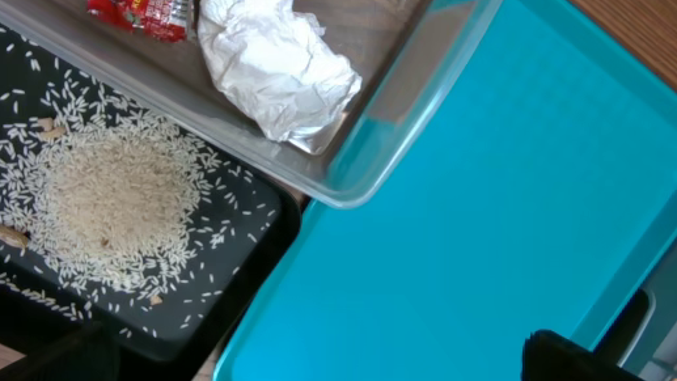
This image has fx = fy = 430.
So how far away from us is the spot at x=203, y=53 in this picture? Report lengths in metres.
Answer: 0.279
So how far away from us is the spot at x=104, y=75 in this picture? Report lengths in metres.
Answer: 0.195
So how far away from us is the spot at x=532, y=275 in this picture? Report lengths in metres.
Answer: 0.382
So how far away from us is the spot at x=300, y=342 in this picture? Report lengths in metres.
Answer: 0.349
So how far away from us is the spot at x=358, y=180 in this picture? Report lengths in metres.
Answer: 0.238
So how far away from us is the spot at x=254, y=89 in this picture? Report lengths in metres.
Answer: 0.259
